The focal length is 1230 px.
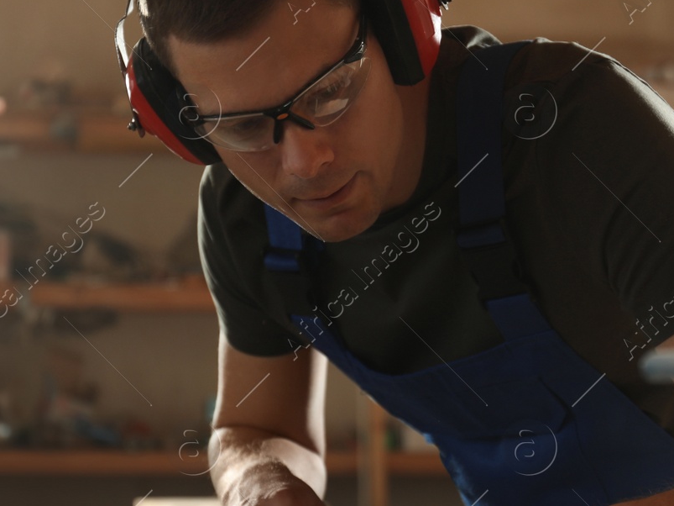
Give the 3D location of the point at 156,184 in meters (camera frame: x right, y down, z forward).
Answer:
(-0.58, -0.22, 3.98)

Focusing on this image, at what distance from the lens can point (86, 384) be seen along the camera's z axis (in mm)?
3850

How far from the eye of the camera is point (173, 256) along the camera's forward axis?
3.80 m

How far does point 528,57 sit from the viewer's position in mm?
1297

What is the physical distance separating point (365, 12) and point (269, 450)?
596 mm

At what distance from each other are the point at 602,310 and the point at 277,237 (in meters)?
0.39

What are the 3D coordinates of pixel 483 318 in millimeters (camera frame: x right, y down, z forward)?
(161, 72, 1351)

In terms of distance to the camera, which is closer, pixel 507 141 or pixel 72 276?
pixel 507 141

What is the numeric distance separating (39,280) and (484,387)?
2.46 metres

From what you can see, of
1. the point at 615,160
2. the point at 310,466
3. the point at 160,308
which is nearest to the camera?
the point at 615,160

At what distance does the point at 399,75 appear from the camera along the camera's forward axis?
128cm

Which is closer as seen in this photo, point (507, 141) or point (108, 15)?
point (507, 141)

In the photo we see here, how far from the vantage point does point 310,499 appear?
51.6 inches

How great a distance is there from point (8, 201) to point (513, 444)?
281 centimetres

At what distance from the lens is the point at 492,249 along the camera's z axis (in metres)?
1.27

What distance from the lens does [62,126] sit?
356 cm

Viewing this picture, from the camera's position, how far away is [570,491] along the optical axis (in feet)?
4.54

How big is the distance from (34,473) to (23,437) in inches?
11.3

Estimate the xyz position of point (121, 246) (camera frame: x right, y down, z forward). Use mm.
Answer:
(-638, -18, 3667)

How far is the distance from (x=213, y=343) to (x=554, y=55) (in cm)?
281

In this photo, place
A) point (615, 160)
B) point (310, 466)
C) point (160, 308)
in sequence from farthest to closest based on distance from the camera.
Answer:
1. point (160, 308)
2. point (310, 466)
3. point (615, 160)

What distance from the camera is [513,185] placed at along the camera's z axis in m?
1.27

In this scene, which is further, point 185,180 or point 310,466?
point 185,180
